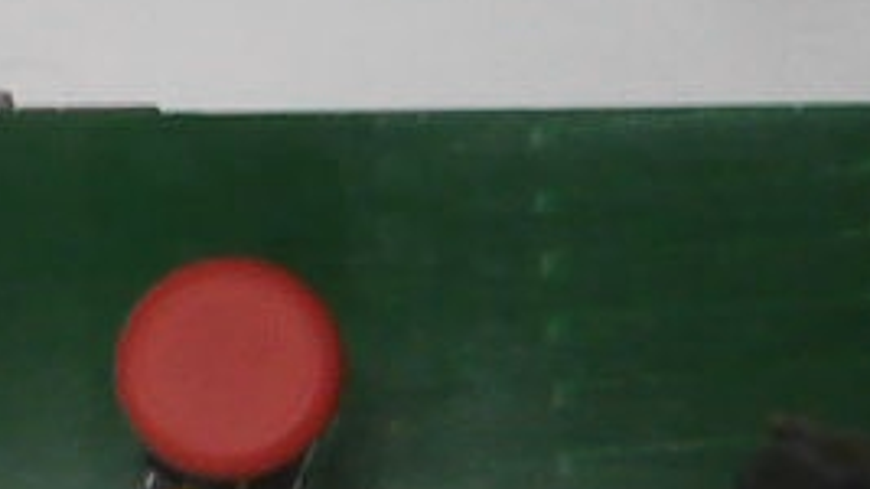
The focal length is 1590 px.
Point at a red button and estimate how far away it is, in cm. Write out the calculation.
Position in the image: (232, 350)
Opposite edges: (118, 370), (343, 370)
Span in the image = 343 - 118 = 225 px
True span ≈ 4.1 cm
Depth = focal length × true span / span in the image = 1590 × 4.1 / 225 = 29.0 cm
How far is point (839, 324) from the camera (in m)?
0.34
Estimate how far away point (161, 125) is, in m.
0.36
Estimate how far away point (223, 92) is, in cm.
43.7
